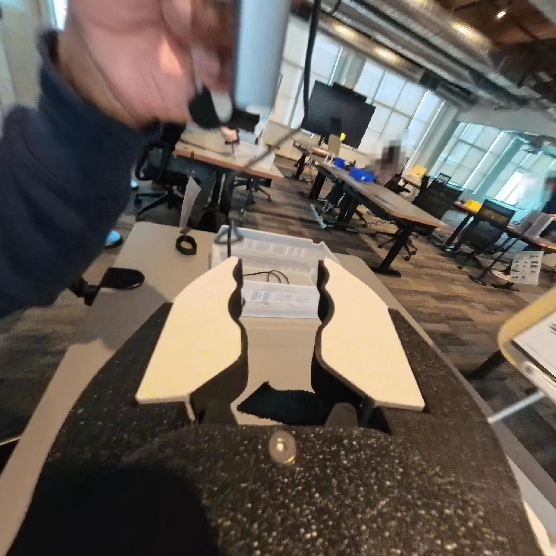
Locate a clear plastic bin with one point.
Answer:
(272, 302)

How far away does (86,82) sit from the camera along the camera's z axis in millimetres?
150

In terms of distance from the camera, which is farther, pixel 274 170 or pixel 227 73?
pixel 274 170

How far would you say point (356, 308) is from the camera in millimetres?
93

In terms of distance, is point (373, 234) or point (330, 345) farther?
point (373, 234)

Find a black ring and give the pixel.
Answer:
[186, 245]

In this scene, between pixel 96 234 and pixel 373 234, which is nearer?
pixel 96 234

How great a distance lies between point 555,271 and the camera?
4.641m

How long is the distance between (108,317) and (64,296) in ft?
4.066

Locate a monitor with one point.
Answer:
(335,113)

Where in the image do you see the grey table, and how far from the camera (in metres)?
(153, 268), 0.545 metres

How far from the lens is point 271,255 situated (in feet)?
1.957

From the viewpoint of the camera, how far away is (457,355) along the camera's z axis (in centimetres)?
193.5

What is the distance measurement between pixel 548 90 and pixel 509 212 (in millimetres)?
3757

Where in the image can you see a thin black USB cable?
[274,273]

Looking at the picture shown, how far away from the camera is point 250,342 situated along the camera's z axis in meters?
0.458

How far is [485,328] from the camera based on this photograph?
2.445m

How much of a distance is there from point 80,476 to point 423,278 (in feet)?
11.512

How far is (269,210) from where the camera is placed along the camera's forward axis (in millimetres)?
3336

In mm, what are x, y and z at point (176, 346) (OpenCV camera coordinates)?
(-31, 21, 76)

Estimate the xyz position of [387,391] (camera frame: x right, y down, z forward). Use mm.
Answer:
(30, 30, 65)

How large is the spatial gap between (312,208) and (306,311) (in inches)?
142.15
